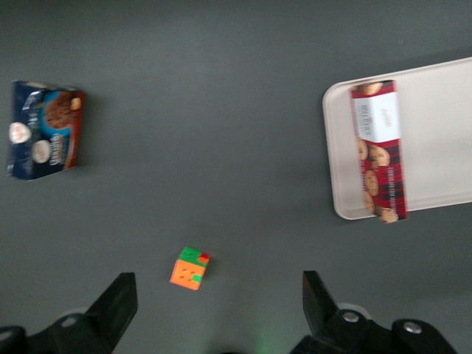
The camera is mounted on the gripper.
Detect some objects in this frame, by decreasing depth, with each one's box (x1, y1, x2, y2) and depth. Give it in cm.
- orange green puzzle cube: [170, 246, 209, 290]; 57.2 cm
- white plastic tray: [323, 58, 472, 220]; 50.8 cm
- blue snack box: [7, 81, 85, 180]; 49.1 cm
- red cookie box: [351, 80, 408, 223]; 42.3 cm

